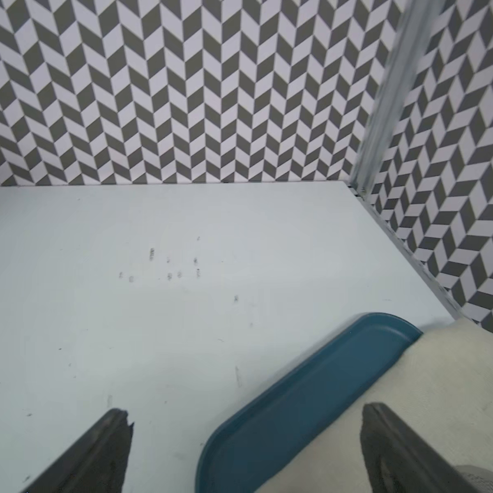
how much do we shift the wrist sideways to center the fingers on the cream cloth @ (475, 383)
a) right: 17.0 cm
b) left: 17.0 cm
a
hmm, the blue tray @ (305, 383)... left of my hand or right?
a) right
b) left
a
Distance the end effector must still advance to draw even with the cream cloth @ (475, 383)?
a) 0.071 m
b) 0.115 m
a
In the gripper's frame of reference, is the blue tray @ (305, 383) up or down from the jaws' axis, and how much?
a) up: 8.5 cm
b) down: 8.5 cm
b
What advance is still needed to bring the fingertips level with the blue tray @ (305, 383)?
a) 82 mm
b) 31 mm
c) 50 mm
a
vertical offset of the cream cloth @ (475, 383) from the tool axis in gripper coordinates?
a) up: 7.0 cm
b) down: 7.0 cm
b
